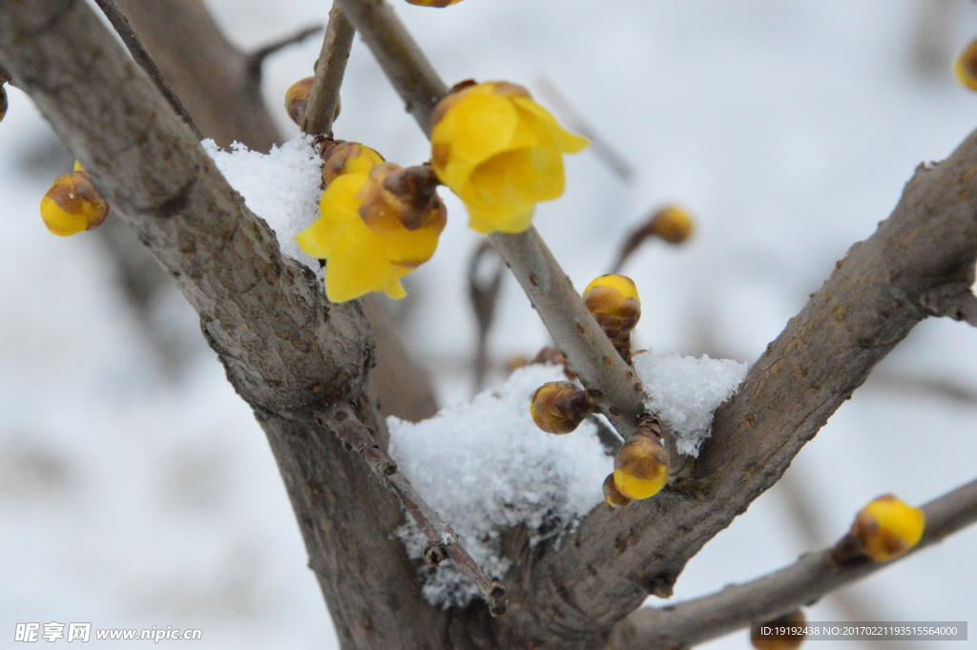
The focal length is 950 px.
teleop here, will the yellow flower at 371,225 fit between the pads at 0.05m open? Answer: Yep.
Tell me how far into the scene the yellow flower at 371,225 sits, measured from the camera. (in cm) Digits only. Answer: 13.2
